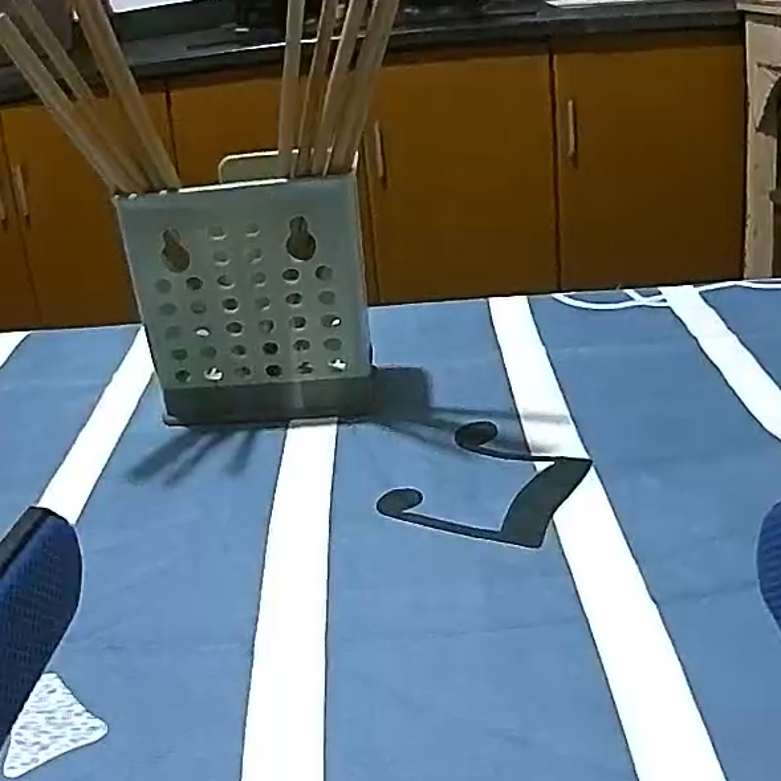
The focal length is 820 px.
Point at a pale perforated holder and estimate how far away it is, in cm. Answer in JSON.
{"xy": [249, 265], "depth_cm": 43.0}
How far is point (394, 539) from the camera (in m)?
0.357
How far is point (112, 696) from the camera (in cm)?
26.6
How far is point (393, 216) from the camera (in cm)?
163.9
